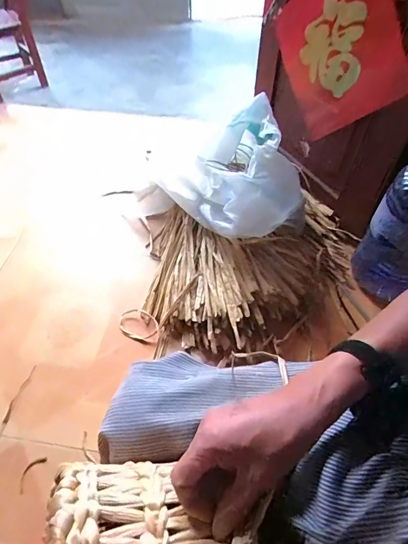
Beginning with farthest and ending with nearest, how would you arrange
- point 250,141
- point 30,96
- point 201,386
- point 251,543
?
point 30,96 > point 250,141 > point 201,386 > point 251,543

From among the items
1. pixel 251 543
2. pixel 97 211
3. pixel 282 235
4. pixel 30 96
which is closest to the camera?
pixel 251 543

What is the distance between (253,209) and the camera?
962mm

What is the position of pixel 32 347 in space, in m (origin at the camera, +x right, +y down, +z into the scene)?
(-0.473, 0.209, 0.959)

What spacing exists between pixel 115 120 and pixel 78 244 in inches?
28.18

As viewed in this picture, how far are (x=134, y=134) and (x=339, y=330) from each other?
3.845 ft

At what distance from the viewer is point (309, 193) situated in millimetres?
1233

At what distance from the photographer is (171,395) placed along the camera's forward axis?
0.434 m

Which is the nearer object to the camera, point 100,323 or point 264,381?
point 264,381

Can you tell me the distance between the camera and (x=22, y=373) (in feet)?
3.018

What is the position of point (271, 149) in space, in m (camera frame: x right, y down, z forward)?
(0.169, -0.310, 0.876)

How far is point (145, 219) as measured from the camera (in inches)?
49.43

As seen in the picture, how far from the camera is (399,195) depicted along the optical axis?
2.721ft

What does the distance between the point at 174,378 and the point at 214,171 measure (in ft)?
2.173

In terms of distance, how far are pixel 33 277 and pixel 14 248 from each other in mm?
131

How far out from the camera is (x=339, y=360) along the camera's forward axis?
0.337m

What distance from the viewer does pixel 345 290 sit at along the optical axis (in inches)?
41.60

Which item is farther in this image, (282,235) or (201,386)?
(282,235)

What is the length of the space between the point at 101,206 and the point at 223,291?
2.070 ft

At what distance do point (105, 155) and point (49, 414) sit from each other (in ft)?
3.790

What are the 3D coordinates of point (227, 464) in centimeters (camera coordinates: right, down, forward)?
(2.1, 16.6, 29.9)

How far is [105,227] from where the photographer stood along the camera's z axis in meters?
1.237
